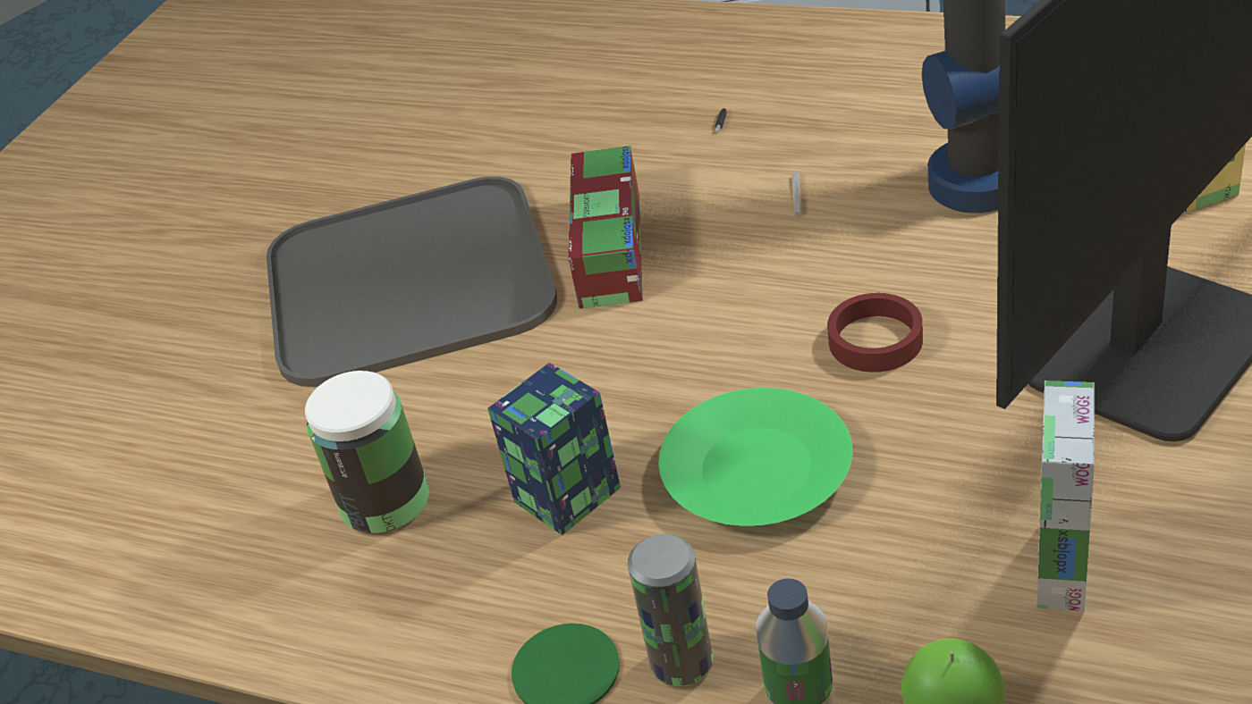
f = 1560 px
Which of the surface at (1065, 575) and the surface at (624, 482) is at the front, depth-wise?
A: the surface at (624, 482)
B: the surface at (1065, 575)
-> B
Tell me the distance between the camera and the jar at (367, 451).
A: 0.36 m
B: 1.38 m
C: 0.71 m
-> B
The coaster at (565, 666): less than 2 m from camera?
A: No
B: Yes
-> B
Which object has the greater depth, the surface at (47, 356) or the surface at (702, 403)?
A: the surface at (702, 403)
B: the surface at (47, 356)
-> B
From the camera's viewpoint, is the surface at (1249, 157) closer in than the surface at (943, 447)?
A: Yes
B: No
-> B
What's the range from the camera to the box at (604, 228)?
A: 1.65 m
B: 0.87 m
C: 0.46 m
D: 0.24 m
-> A
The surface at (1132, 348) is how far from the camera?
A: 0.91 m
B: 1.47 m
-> B
